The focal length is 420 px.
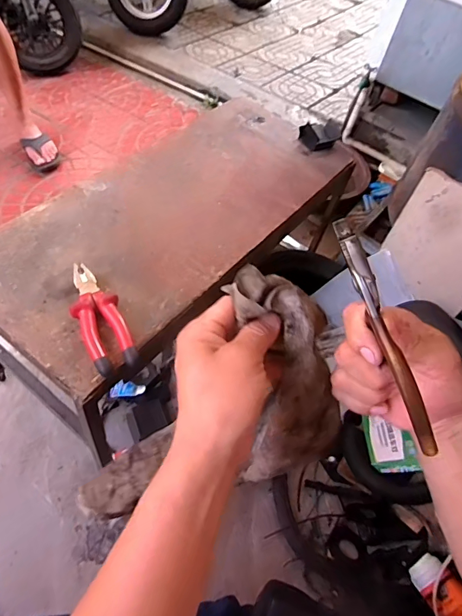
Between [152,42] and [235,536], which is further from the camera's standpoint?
[152,42]

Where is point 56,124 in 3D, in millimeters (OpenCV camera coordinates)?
(-662, -697, 1609)

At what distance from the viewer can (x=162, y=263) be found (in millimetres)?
730

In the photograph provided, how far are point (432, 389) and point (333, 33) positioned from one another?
252.4cm

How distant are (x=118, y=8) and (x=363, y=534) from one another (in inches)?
92.98

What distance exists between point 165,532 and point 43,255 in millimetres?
557

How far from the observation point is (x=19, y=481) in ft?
2.73

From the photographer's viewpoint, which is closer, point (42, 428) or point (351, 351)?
point (351, 351)

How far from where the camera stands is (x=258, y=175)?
890 mm

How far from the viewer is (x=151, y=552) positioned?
255 millimetres

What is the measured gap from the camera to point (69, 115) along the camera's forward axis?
165.7 centimetres

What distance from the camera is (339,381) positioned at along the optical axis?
36.1cm

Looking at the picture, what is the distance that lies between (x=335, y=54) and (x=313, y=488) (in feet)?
6.89

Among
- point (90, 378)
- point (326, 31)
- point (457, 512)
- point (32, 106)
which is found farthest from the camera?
point (326, 31)

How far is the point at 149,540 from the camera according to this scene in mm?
259

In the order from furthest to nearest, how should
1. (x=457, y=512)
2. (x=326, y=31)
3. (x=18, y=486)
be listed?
1. (x=326, y=31)
2. (x=18, y=486)
3. (x=457, y=512)

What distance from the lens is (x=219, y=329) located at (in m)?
0.34

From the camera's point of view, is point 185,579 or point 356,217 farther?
point 356,217

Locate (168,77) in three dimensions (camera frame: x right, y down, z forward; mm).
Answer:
(-278, -1023, 1881)

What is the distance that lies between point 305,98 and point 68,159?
1.00 m

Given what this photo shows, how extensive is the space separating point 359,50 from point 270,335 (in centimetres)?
238.2

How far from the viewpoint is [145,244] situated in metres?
0.75

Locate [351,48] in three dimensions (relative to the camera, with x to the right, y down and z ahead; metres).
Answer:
(0.624, -1.341, 2.188)
